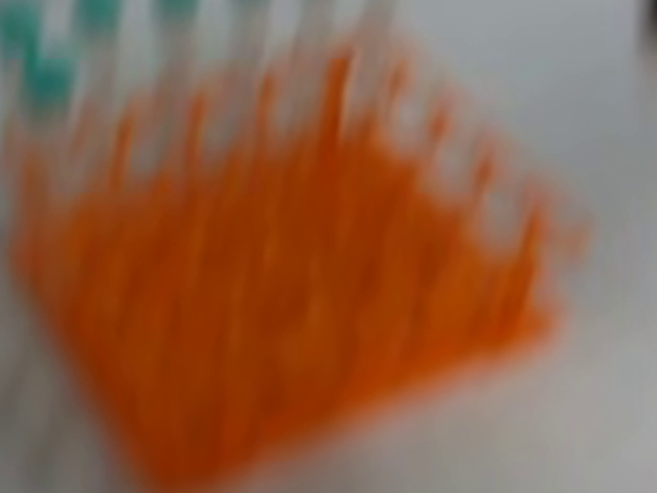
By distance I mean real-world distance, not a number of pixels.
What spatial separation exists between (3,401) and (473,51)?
0.351 meters

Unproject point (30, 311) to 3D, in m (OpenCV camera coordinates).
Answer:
(-0.121, 0.026, 0.511)

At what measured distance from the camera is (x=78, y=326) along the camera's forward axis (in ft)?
1.592

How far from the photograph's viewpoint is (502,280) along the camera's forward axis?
55.7 centimetres

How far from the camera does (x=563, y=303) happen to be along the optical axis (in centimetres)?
56.5

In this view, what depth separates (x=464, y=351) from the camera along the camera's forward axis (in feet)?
1.731

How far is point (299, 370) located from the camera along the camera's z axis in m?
0.483

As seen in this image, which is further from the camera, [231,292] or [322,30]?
[322,30]

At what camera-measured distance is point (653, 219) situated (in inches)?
24.42

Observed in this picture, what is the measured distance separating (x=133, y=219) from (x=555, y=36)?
33.4cm

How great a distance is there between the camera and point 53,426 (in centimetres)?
47.5

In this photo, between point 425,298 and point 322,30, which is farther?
point 322,30

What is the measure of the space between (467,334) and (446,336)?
1.1cm

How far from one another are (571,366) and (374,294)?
90mm

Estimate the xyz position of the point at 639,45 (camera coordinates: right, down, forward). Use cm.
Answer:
(17.4, -11.3, 73.8)

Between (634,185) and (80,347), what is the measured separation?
297mm

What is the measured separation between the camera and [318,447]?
0.488 m

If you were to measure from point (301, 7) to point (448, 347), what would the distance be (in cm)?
27.7

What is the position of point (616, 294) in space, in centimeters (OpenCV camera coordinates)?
(12.7, 2.2, 57.4)

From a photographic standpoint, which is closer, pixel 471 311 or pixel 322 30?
pixel 471 311

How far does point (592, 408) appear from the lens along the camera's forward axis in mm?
521
